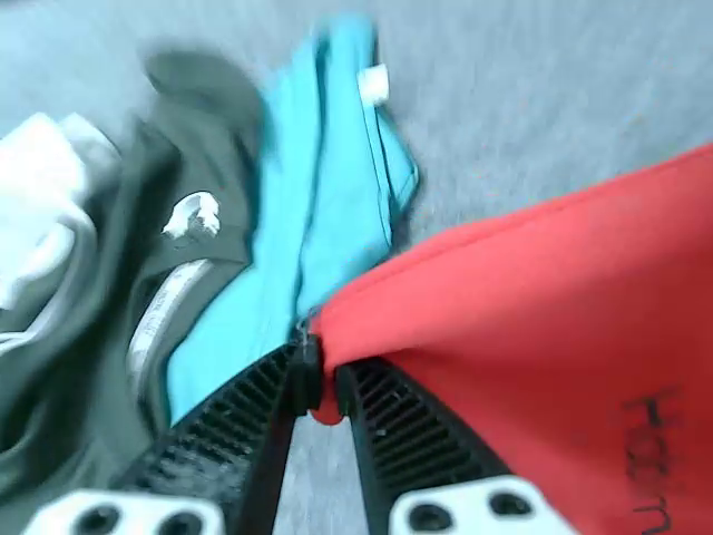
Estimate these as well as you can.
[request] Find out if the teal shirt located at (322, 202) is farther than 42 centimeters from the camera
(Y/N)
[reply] N.
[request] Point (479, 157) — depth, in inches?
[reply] 11.1
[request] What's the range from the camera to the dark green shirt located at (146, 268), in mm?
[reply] 289
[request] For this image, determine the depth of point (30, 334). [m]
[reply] 0.261
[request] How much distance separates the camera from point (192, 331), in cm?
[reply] 27.9
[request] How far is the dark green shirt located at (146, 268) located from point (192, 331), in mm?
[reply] 46
